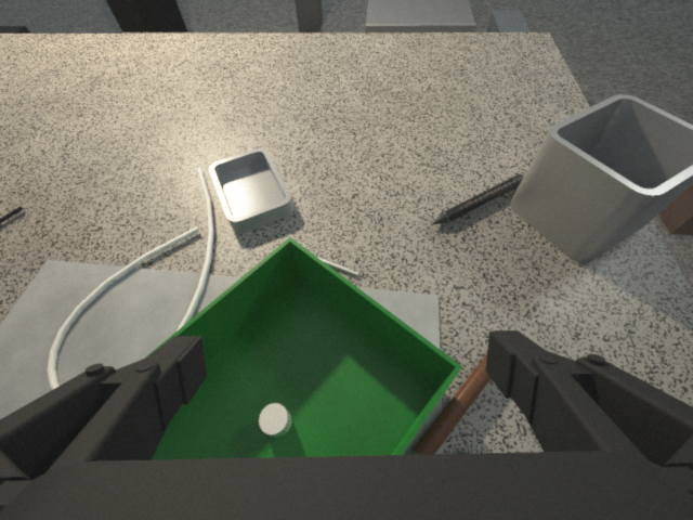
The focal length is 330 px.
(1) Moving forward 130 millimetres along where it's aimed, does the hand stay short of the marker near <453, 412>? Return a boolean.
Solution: False
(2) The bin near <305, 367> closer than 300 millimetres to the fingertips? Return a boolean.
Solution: True
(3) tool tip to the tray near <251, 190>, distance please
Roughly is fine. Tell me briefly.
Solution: Something like 289 millimetres.
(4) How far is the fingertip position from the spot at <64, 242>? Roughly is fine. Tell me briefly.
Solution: Close to 367 millimetres.
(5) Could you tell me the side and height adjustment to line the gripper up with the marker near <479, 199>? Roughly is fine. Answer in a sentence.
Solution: Move 138 millimetres to the right and 43 millimetres up.
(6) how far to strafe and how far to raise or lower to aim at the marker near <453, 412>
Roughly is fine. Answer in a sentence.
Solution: The move is 74 millimetres to the right and 91 millimetres down.
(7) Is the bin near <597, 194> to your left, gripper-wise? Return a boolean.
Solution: False
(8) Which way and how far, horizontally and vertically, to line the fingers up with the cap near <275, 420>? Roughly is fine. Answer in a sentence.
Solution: It needs 47 millimetres to the left and 93 millimetres down.
